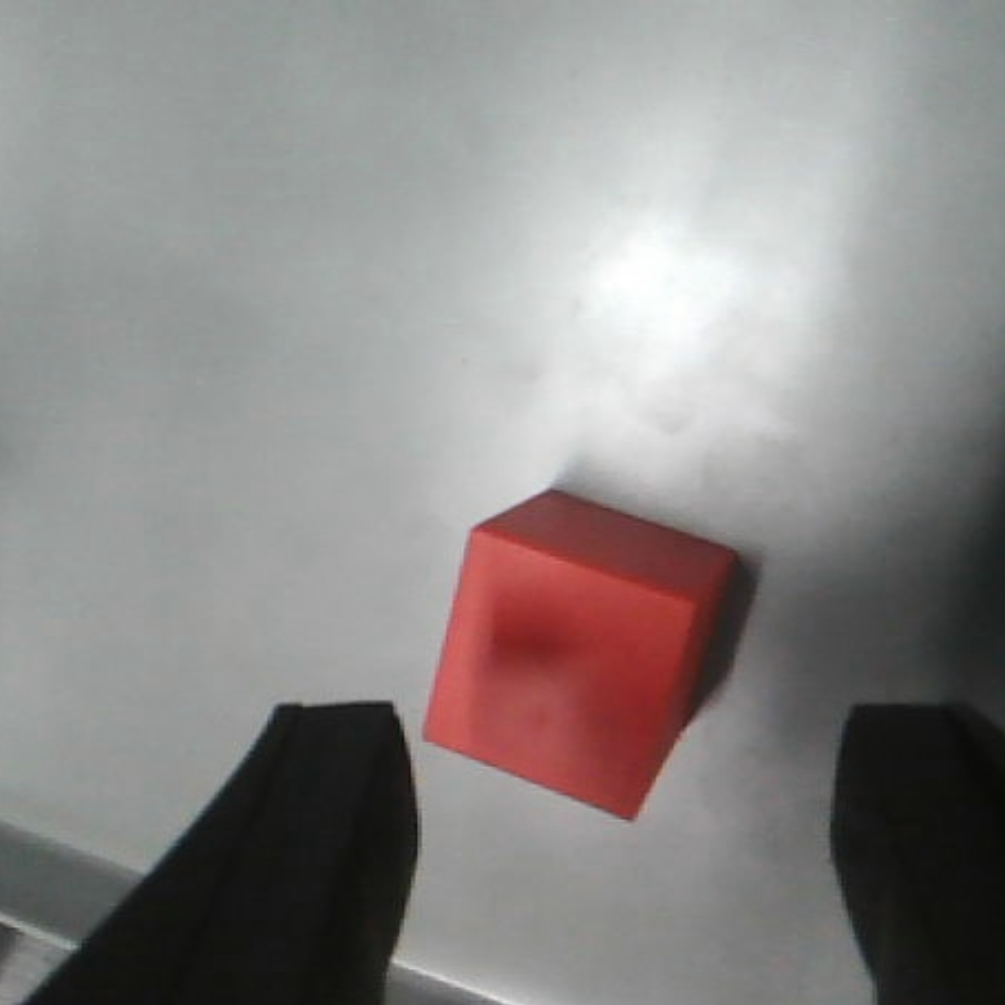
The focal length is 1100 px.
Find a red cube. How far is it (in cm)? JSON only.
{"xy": [586, 608], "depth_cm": 15.8}
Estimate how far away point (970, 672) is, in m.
0.173
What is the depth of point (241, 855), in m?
0.087
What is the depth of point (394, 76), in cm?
18.3
